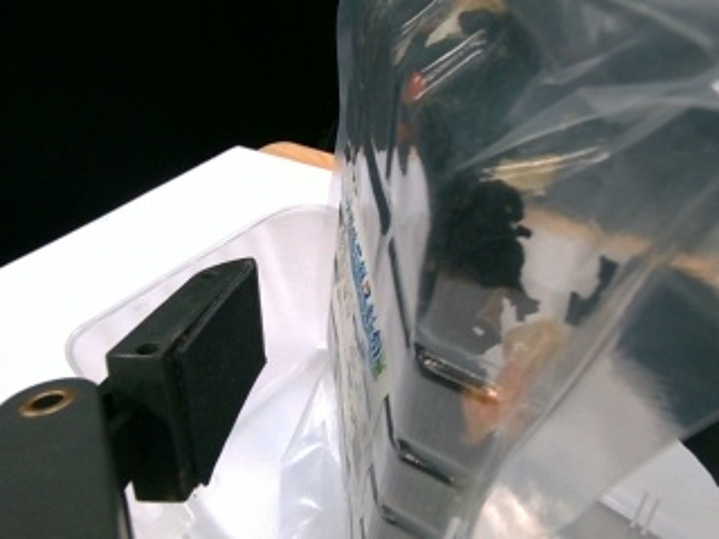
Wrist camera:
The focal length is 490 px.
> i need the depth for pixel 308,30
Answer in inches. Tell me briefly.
Its depth is about 53.0 in.
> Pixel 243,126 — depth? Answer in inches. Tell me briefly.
Depth: 50.8 in.
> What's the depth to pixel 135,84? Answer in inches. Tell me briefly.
It's about 42.1 in away.
